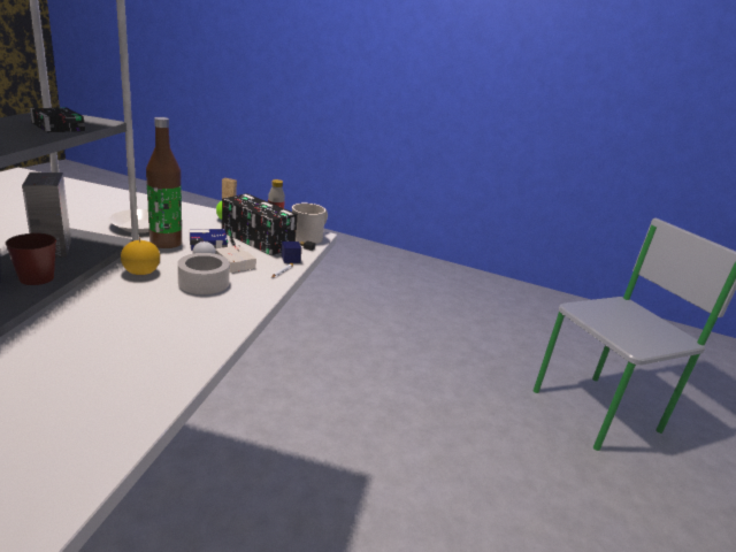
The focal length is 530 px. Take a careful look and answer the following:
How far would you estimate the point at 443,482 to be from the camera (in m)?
1.892

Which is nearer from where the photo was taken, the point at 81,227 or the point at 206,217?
the point at 81,227

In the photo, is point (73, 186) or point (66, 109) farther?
point (73, 186)

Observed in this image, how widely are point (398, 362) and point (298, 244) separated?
1371 millimetres

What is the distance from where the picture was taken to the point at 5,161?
0.825 m

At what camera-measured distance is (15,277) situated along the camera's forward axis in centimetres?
102.6

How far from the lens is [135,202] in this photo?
1.211 metres

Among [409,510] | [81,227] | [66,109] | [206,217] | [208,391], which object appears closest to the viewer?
[208,391]

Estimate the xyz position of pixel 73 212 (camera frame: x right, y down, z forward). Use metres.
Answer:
(-0.786, -0.170, 1.401)

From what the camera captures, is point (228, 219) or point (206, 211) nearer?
point (228, 219)

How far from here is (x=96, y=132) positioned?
103.5 centimetres

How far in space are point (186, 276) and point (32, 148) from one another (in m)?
0.350

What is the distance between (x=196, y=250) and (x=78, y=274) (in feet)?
0.791

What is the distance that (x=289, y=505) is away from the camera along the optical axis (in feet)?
5.635

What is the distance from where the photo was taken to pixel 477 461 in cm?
200.8

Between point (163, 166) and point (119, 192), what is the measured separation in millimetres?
482

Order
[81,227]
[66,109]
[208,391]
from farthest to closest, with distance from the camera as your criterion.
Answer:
[81,227], [66,109], [208,391]

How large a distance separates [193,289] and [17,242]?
1.103ft

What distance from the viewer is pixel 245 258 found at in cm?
122.1

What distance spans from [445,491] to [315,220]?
1.100m

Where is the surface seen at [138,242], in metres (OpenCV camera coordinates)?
(-0.487, -0.072, 1.117)

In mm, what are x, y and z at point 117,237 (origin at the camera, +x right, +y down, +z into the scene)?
(-596, -92, 1254)

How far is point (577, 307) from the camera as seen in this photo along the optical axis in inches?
89.70
